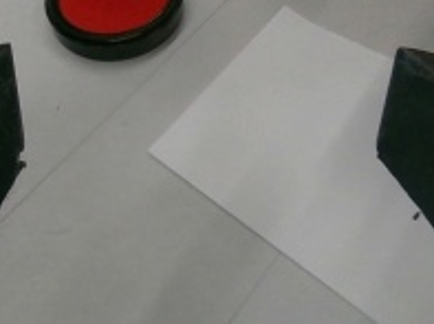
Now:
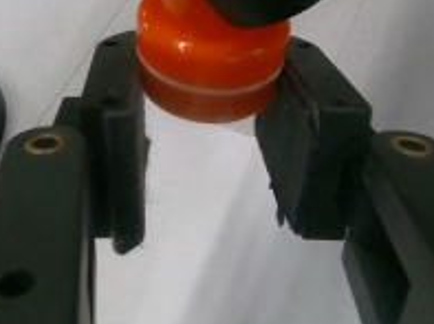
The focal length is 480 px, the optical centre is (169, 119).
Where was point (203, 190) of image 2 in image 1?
[338, 81]
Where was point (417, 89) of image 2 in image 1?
out of view
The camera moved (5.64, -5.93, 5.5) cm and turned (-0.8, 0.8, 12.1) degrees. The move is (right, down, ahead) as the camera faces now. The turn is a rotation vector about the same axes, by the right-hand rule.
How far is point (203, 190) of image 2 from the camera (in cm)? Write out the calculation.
Match in image 1: (338, 81)
Lens distortion: small
With the camera's turn undone = (338, 81) rotated by (0.8, -0.8, -12.1) degrees = (318, 41)
Shift in y = 41 - 190 = -149 px
Pixels from centre = 41 - 119 = -78 px
Depth = (focal length × move down - pixels from centre × move ahead) / shift = (480 × (-5.93) - (-78) × 5.5) / (-149) = (-2846.4 - (-429)) / (-149) = -2417.4 / (-149) = 16.2 cm
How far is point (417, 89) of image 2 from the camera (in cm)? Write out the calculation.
Match in image 1: out of view, so can't triangulate
Estimated depth ≈ 16.8 cm
